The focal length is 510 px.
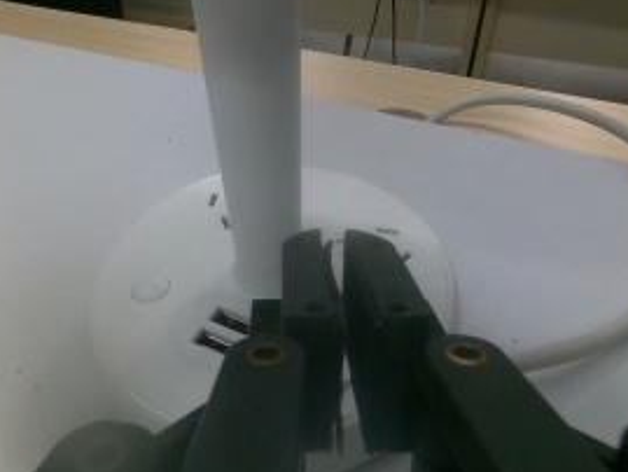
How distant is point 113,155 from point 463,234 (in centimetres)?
17.7

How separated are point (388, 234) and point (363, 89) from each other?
0.20 metres

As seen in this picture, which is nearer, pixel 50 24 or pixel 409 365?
pixel 409 365

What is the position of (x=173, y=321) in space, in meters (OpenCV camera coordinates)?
(-0.041, 0.025, 0.145)

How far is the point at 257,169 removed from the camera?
124 mm

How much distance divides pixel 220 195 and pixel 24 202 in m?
0.11

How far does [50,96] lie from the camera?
12.06 inches

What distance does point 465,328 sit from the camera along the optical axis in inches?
7.11

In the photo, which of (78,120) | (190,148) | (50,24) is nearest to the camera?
(190,148)

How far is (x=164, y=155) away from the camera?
25.8cm

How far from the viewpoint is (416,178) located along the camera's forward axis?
0.798 feet

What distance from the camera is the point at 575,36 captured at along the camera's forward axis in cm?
127.1

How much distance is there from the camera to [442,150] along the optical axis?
10.24 inches

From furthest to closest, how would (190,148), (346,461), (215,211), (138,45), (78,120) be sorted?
(138,45)
(78,120)
(190,148)
(215,211)
(346,461)

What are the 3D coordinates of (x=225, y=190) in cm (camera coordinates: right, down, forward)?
(-2.4, -1.2, 13.5)

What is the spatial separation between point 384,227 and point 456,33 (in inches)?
52.12

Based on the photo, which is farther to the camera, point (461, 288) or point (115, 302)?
point (461, 288)

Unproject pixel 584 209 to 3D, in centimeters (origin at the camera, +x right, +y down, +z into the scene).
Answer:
(11.8, -1.2, 22.7)

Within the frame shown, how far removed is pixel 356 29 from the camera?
1.40 meters

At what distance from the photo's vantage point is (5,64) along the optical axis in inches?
13.39

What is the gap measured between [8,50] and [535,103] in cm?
35.9

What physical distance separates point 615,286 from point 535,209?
0.154 feet

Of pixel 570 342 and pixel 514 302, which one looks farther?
pixel 514 302
